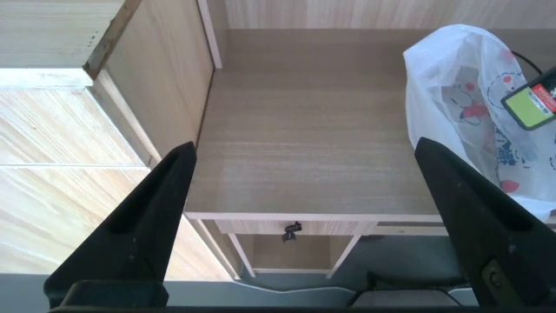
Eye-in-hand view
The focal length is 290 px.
Between the bag at 460,96 and the surface at 273,267, what's the distance?
Options: 125 inches | 29 inches | 60 inches | 14 inches
Answer:
29 inches
What depth does the camera see the bag at 460,96 at?
Options: 22 inches | 64 inches | 37 inches | 13 inches
Answer:
22 inches
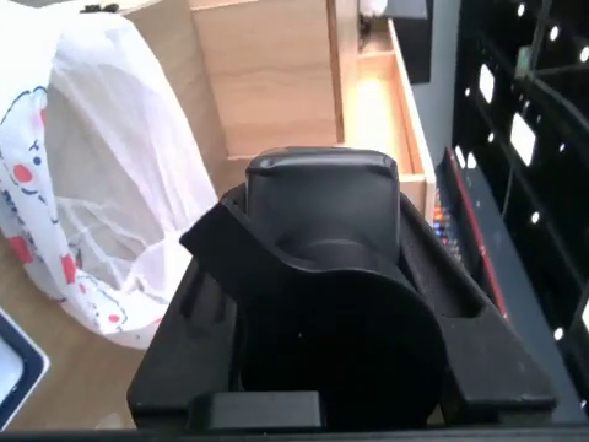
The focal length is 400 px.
Between the surface at 142,66 and the bag at 81,183, what's the distance?
Options: 13 inches | 6 inches | 4 inches | 9 inches
Answer:
6 inches
What depth does the camera see the surface at 26,28 at?
Options: 11 inches | 16 inches
Answer:
11 inches
